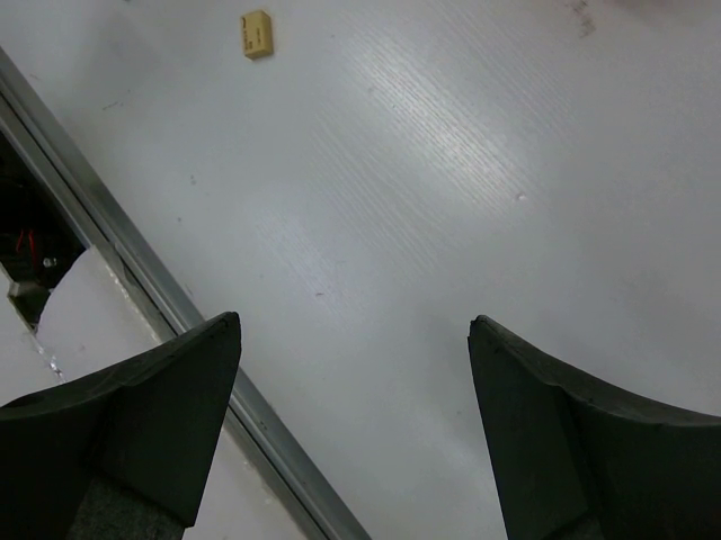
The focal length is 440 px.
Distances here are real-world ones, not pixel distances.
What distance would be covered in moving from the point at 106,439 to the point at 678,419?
0.092 meters

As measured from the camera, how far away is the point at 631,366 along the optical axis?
294mm

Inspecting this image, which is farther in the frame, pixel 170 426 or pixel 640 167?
pixel 640 167

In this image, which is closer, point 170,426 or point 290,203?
point 170,426

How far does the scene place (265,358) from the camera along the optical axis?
1.300 feet

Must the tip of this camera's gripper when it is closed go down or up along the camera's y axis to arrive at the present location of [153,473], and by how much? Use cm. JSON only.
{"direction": "down", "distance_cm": 2.4}

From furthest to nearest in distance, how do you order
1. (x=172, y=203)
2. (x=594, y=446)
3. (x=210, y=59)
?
(x=172, y=203), (x=210, y=59), (x=594, y=446)

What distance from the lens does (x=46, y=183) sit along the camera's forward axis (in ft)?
1.545

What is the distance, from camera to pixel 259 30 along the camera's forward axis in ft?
1.185

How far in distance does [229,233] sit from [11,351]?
1.149 feet

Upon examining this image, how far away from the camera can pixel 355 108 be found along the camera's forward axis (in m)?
0.348

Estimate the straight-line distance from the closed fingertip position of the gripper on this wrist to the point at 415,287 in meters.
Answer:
0.197

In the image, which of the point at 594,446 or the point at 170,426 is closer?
the point at 594,446

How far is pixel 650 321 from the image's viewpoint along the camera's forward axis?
28.8cm

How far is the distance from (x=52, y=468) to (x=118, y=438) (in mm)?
16

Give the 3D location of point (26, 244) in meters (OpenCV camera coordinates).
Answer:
(-0.379, -0.025, 0.482)

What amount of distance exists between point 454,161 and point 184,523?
0.920 ft

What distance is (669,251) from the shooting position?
281 millimetres

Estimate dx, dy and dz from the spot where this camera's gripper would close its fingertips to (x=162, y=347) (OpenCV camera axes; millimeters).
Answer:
(-45, 0, -42)

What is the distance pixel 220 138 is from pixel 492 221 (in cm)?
24.9

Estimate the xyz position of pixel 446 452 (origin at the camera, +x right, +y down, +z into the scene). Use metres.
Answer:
(0.059, 0.145, 0.344)

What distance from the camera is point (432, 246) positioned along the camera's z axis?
335 mm

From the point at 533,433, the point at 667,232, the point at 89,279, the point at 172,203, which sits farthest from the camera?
the point at 89,279

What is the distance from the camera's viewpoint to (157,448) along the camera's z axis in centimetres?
9.2

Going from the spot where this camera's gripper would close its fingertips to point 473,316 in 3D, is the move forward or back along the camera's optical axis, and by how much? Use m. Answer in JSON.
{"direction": "forward", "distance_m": 0.179}

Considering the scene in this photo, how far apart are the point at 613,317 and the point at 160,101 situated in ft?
1.400

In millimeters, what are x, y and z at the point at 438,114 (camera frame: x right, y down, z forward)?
(50, -113, 325)
